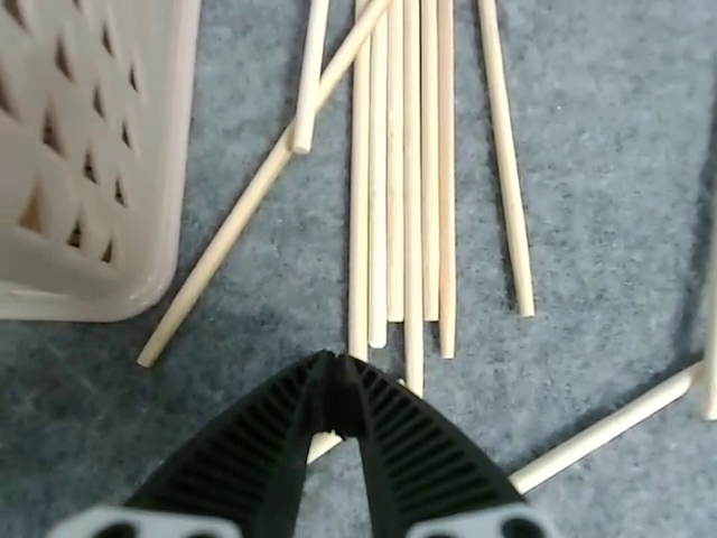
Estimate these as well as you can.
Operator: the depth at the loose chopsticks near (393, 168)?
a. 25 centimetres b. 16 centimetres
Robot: b. 16 centimetres
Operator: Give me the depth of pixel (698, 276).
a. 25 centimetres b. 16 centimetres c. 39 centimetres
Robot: b. 16 centimetres
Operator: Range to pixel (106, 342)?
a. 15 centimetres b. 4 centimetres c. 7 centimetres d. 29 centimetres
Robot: a. 15 centimetres
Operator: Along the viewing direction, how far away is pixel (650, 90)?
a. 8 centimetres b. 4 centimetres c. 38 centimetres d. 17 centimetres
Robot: d. 17 centimetres
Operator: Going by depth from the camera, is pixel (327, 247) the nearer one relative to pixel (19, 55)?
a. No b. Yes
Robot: a. No
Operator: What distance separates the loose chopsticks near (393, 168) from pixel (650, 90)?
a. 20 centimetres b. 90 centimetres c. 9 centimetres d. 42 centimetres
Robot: c. 9 centimetres
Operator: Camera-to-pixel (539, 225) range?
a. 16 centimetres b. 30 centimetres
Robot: a. 16 centimetres
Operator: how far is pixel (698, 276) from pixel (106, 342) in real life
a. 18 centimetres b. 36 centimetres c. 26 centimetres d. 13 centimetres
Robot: a. 18 centimetres
